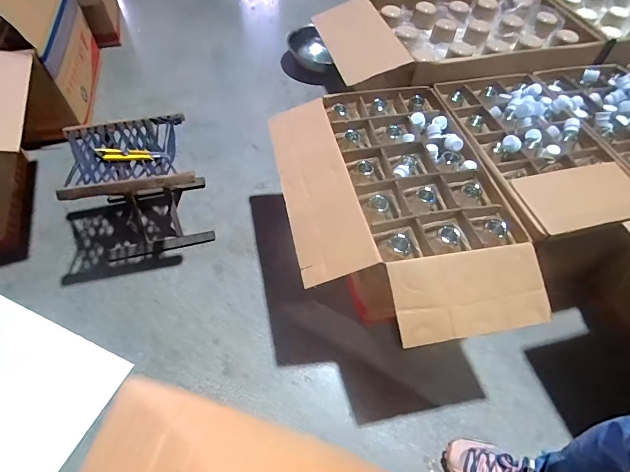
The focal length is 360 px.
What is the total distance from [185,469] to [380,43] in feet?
4.139

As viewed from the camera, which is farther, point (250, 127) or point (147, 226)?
point (250, 127)

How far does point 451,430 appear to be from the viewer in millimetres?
885

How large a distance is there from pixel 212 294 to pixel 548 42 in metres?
1.349

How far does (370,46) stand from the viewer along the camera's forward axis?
4.024 ft

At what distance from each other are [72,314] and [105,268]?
0.510 ft

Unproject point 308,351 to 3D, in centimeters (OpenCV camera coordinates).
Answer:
(-1.7, 31.8, 98.6)

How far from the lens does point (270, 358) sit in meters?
0.969

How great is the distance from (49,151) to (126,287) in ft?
2.430

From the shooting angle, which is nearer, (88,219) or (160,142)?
(160,142)

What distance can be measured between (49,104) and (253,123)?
0.744 meters

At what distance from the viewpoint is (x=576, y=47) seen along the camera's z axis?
3.830 ft

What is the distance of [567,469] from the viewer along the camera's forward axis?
2.085 feet

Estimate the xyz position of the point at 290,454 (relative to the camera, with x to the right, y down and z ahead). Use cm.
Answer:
(-3.2, 28.1, 46.1)

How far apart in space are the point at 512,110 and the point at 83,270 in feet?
4.524

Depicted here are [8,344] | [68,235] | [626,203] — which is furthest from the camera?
[68,235]

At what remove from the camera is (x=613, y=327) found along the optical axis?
1137 mm

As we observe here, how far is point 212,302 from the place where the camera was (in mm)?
1049

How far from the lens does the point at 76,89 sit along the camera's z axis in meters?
1.399

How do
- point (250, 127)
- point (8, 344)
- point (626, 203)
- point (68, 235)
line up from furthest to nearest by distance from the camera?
point (250, 127) > point (68, 235) > point (8, 344) > point (626, 203)

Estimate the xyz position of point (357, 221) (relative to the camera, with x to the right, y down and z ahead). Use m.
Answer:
(0.100, -0.034, 0.837)

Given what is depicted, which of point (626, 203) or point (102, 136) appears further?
point (102, 136)

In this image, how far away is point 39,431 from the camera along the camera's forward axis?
2.790 feet
